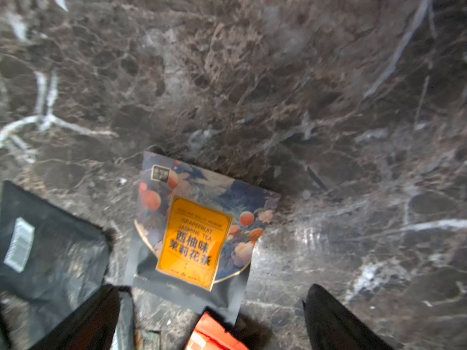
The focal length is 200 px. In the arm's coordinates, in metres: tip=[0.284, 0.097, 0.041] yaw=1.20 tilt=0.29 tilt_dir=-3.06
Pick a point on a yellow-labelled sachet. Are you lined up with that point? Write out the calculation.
Yellow-labelled sachet: pixel (197, 231)
Spot straight below the gripper: (216, 254)
Error right in the picture ~ -0.012 m
Error up in the picture ~ 0.014 m
Picture right, in the arm's axes = (cos(yaw), sin(yaw)) = (cos(1.20), sin(1.20)) = (0.362, 0.932)
Picture up, in the arm's axes = (-sin(yaw), cos(yaw)) = (-0.932, 0.362)
Move = error right * picture right + error up * picture up = -0.012 * (0.362, 0.932) + 0.014 * (-0.932, 0.362) = (-0.017, -0.006) m
New position = tip + move = (0.284, 0.097) + (-0.017, -0.006) = (0.267, 0.091) m
Distance to move = sqrt((-0.017)**2 + (-0.006)**2) = 0.018 m
Lined up (within 0.02 m)? 0.018 < 0.02, so yes
